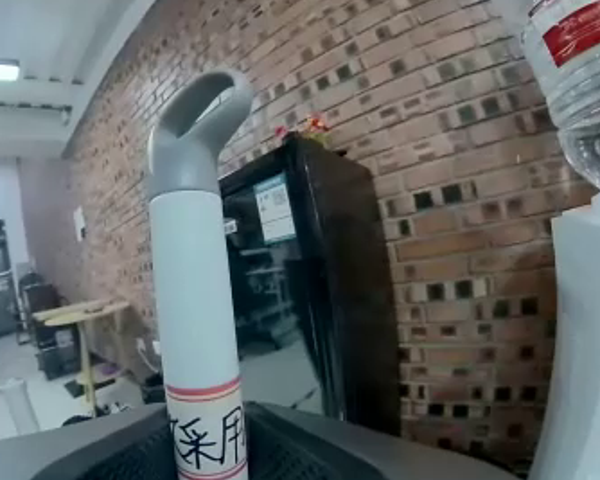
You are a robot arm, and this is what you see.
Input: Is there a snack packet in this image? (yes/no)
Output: no
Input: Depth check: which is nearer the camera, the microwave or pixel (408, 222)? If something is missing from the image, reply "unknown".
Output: unknown
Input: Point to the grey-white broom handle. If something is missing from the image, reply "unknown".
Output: (193, 340)
